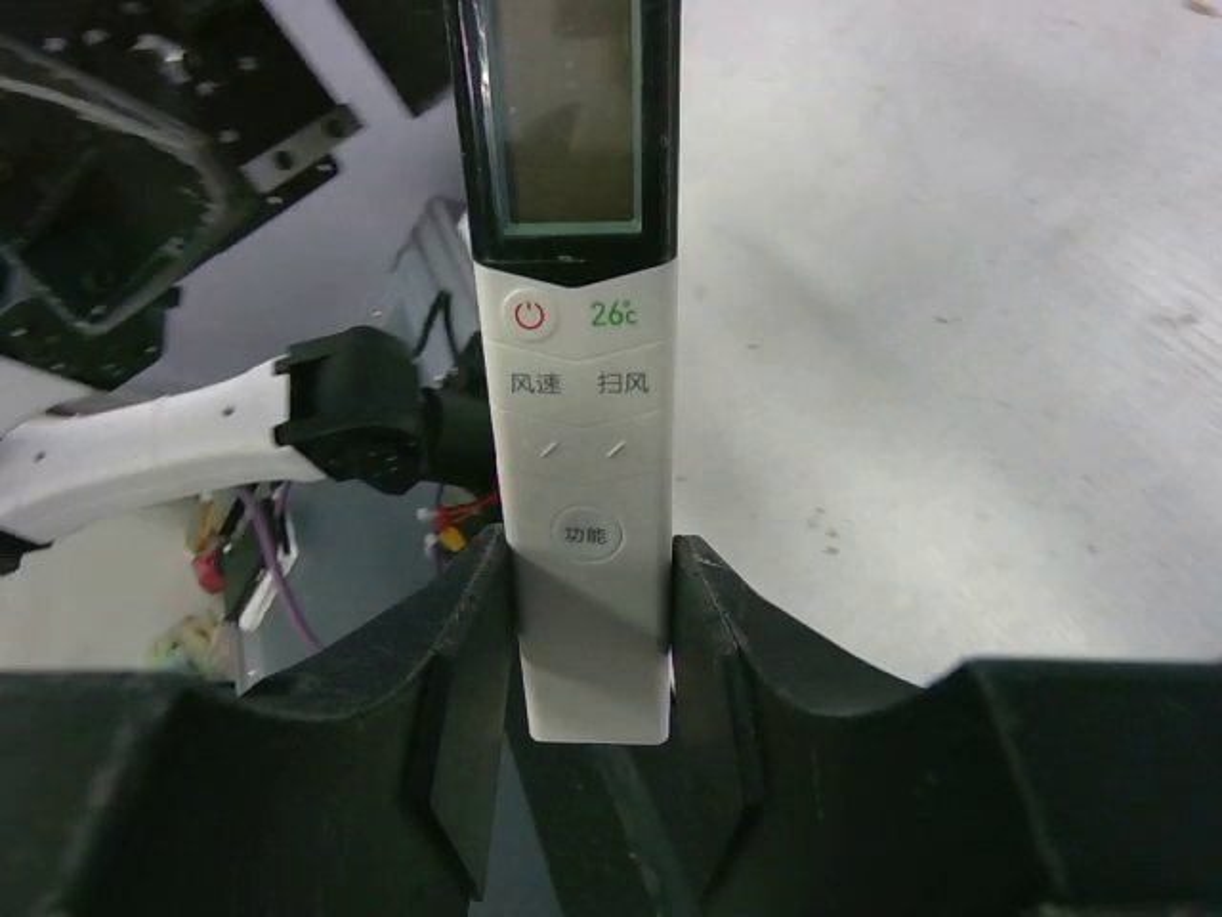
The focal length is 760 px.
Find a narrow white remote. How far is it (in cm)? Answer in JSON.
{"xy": [566, 96], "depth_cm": 9.6}
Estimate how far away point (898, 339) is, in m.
0.325
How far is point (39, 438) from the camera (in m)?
0.439
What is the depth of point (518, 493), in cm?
12.7
